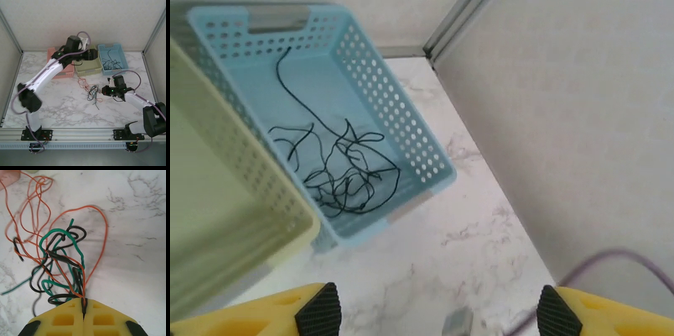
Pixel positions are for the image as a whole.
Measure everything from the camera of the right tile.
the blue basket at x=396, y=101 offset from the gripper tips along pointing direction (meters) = 0.415
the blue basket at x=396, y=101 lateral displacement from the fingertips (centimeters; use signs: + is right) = -6.7
